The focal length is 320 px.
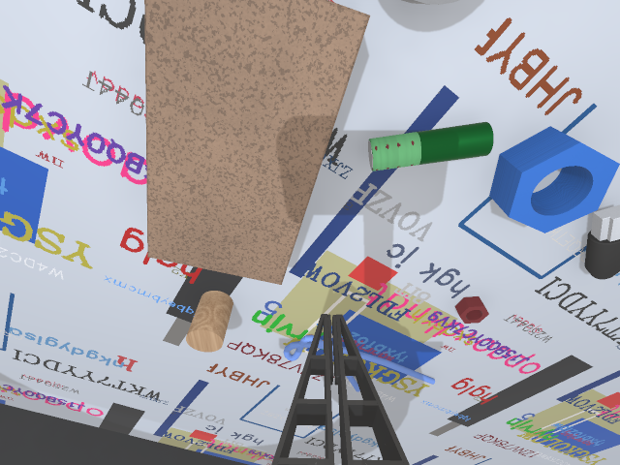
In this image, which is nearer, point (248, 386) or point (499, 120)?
point (499, 120)

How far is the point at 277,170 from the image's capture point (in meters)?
0.122

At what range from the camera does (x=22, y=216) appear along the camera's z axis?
6.85 inches

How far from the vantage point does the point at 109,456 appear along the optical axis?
0.393 metres

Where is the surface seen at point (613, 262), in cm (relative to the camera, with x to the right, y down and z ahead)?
(16.1, 1.6, 17.1)

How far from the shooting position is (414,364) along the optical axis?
0.252 meters

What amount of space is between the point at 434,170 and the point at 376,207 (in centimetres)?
3.3

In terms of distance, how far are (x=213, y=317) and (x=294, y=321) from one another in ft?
0.191

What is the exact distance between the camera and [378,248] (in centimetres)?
18.5

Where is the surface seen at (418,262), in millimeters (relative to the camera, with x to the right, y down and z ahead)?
(64, 17, 190)

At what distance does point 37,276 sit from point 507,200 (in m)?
0.269

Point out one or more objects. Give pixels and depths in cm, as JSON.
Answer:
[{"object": "plug", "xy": [604, 244], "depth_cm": 16.6}, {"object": "cylinder", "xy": [210, 322], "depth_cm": 18.7}, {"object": "nut", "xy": [471, 305], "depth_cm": 20.1}, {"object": "battery", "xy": [430, 146], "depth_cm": 13.5}, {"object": "box", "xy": [240, 125], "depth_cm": 11.2}]

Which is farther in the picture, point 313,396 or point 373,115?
point 313,396

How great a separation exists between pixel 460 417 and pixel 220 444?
9.66 inches

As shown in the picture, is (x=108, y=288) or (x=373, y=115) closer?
(x=373, y=115)

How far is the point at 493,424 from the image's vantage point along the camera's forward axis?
1.017 feet

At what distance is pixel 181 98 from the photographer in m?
0.107

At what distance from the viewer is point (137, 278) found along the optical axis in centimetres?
20.0
